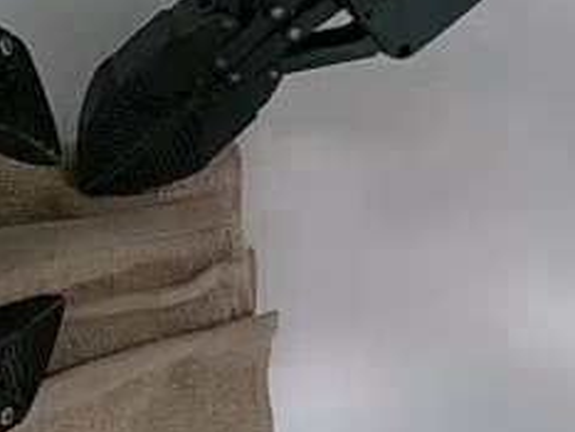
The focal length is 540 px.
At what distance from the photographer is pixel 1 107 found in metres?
0.147

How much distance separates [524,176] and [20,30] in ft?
1.150

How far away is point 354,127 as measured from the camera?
317 millimetres

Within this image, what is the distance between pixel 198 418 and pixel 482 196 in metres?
0.250

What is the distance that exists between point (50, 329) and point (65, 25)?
129 mm

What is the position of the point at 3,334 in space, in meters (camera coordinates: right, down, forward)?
(-0.084, 0.035, 0.152)

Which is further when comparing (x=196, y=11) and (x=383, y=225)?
(x=383, y=225)

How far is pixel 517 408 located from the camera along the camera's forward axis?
48.4 centimetres

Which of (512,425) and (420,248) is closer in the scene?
(420,248)

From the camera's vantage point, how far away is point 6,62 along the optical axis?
146 millimetres

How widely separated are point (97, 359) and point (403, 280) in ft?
0.695

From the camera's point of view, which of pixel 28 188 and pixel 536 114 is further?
pixel 536 114

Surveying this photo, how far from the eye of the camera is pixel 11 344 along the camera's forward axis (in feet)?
0.503

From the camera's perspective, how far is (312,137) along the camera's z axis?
0.303 metres

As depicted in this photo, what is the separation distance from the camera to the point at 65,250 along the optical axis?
0.711 ft

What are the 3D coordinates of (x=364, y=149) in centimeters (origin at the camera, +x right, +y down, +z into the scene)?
(4.5, -4.0, 32.5)

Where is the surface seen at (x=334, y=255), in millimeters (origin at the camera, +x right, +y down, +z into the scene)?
(28, 24, 331)

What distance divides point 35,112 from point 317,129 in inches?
6.71

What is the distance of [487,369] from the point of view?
446mm

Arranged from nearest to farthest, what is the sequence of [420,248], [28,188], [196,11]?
1. [196,11]
2. [28,188]
3. [420,248]

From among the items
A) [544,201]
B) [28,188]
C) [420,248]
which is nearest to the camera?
[28,188]

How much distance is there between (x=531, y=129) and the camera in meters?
0.404

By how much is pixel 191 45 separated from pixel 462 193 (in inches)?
9.70
